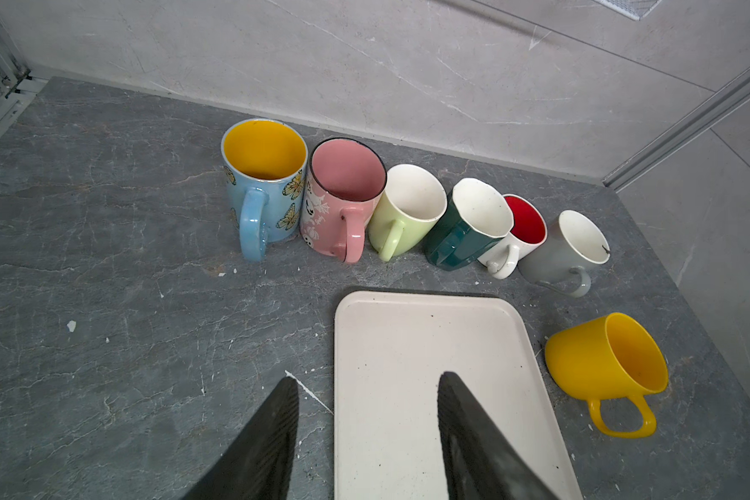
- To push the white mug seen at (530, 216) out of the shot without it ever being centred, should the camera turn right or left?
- left
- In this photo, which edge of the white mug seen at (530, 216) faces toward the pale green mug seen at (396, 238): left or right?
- left
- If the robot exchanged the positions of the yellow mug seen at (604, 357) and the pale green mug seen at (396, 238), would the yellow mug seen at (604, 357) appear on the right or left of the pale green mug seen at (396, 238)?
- left
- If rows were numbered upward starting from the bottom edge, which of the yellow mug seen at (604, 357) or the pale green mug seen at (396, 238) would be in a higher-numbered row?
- the pale green mug
